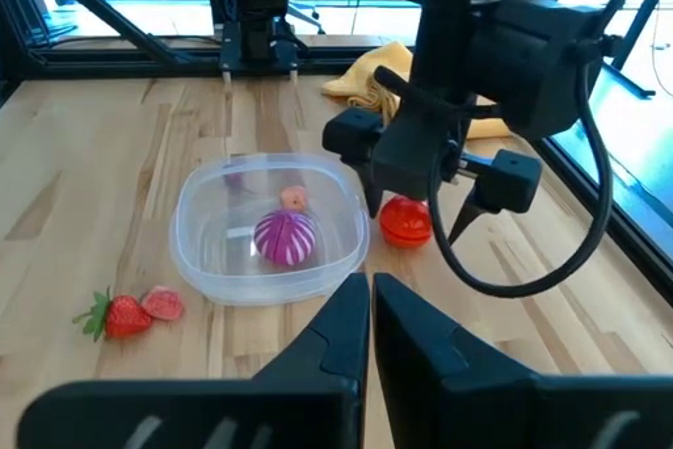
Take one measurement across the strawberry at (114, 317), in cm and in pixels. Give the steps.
Physical span ≈ 4.4 cm
Opposite edges: (97, 339), (133, 296)
Span in pixels = √((133 - 97)² + (339 - 296)²) = 56 px
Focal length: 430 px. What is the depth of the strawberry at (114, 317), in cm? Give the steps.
Distance from the camera = focal length · physical span / span in pixels = 430 · 4.4 / 56 = 33.8 cm
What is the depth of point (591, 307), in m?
0.389
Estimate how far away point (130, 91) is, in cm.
64.6
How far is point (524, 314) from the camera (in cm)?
38.0
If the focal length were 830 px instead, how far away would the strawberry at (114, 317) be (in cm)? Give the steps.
Distance from the camera = focal length · physical span / span in pixels = 830 · 4.4 / 56 = 65.2 cm
